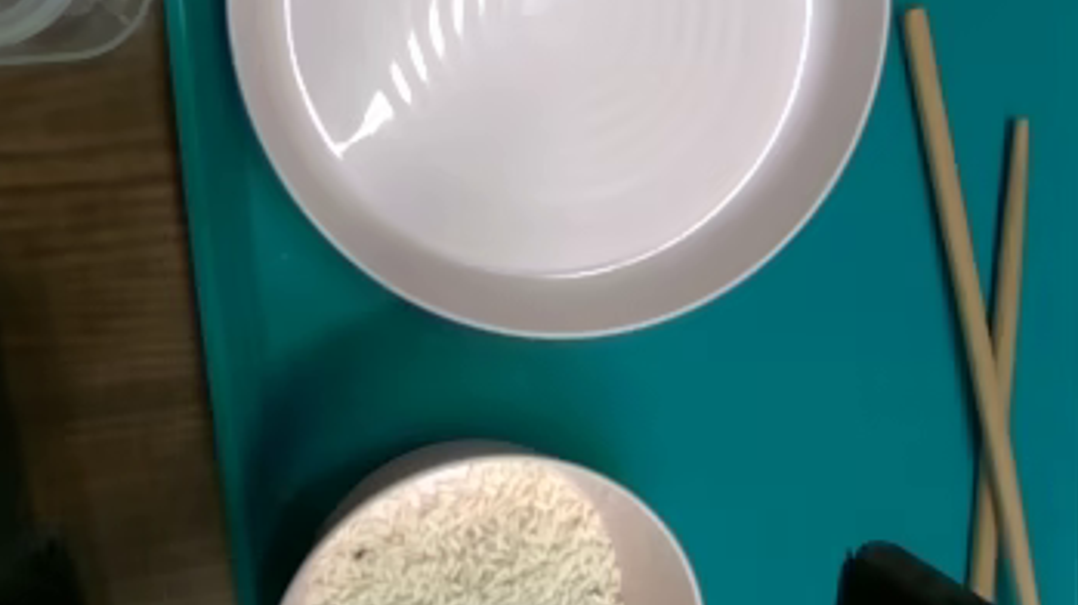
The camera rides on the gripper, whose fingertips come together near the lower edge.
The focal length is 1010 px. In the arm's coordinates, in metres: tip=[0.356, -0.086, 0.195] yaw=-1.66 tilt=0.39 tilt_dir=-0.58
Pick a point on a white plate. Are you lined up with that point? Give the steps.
White plate: at (560, 20)
Going straight down, the gripper lands at: (326, 267)
Error right in the image ≈ 0.067 m
Error up in the image ≈ 0.072 m
Image right, in the arm's axes = (cos(yaw), sin(yaw)) = (cos(-1.66), sin(-1.66)) = (-0.089, -0.996)
Image up, in the arm's axes = (-sin(yaw), cos(yaw)) = (0.996, -0.089)
Move = error right × image right + error up × image up = 0.067 × (-0.089, -0.996) + 0.072 × (0.996, -0.089) = (0.066, -0.073) m
Goal = tip + move = (0.356, -0.086) + (0.066, -0.073) = (0.422, -0.159) m
Distance to move = √(0.066² + (-0.073)²) = 0.098 m
Lined up (within 0.02 m)? 0.098 ≥ 0.02, so no
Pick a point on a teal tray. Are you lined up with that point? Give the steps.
Teal tray: at (773, 412)
Going straight down, the gripper lands at: (326, 267)
Error right in the image ≈ 0.144 m
Error up in the image ≈ -0.049 m
Image right, in the arm's axes = (cos(yaw), sin(yaw)) = (cos(-1.66), sin(-1.66)) = (-0.089, -0.996)
Image up, in the arm's axes = (-sin(yaw), cos(yaw)) = (0.996, -0.089)
Move = error right × image right + error up × image up = 0.144 × (-0.089, -0.996) + (-0.049) × (0.996, -0.089) = (-0.062, -0.139) m
Goal = tip + move = (0.356, -0.086) + (-0.062, -0.139) = (0.294, -0.225) m
Distance to move = √((-0.062)² + (-0.139)²) = 0.152 m
Lined up (within 0.02 m)? 0.152 ≥ 0.02, so no
